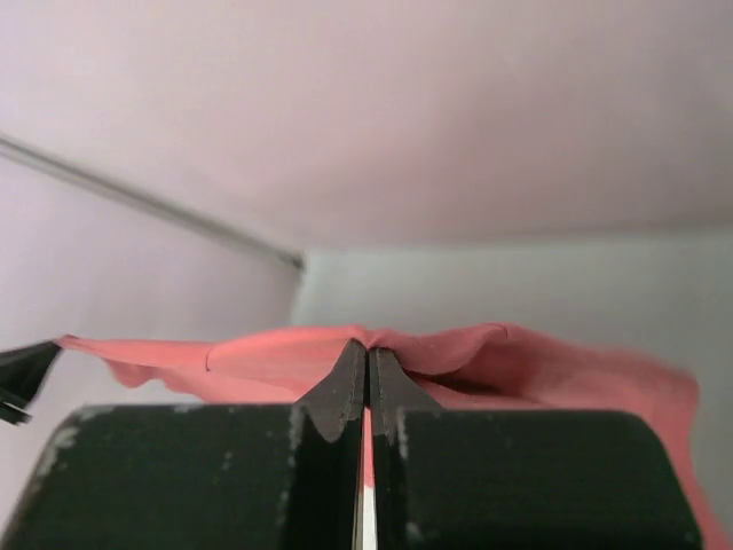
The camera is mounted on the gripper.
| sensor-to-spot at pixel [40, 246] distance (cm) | 67.1 |
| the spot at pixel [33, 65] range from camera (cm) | 41.3 |
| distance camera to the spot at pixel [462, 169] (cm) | 41.1 |
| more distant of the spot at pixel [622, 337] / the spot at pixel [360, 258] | spot at pixel [360, 258] |
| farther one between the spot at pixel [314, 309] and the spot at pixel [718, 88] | spot at pixel [314, 309] |
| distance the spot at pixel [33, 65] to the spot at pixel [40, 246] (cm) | 36.2 |
